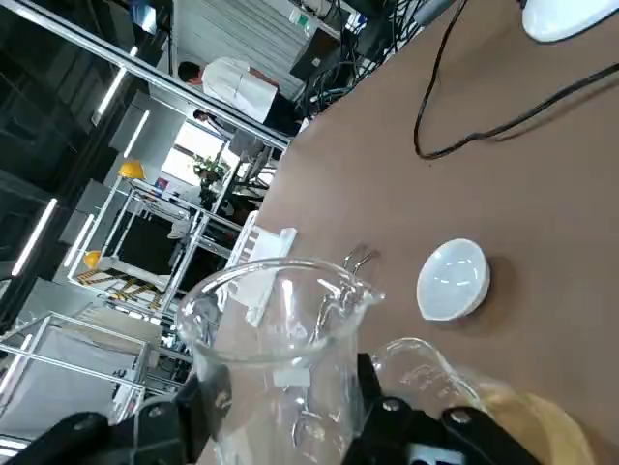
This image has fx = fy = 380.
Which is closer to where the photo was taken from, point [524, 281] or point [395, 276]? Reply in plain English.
Comparing how far point [524, 281] and point [395, 276] are from the camera, the nearer is point [524, 281].

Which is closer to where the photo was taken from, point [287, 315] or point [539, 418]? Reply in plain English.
Comparing how far point [287, 315] and point [539, 418] are from the camera, the nearer is point [287, 315].

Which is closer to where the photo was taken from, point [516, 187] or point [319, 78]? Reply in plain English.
Comparing how far point [516, 187] and point [319, 78] are from the camera, the nearer is point [516, 187].

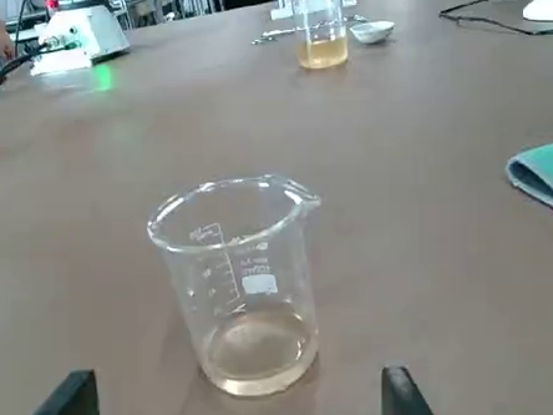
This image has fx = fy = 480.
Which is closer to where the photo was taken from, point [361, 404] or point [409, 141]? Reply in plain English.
Comparing how far point [361, 404] and point [409, 141] are from the camera, the nearer is point [361, 404].

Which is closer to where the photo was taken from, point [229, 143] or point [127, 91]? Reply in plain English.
Comparing how far point [229, 143] and point [127, 91] are from the camera, the nearer is point [229, 143].

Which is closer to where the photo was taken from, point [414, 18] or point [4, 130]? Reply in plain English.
Comparing how far point [414, 18] and point [4, 130] are from the camera, the nearer is point [4, 130].

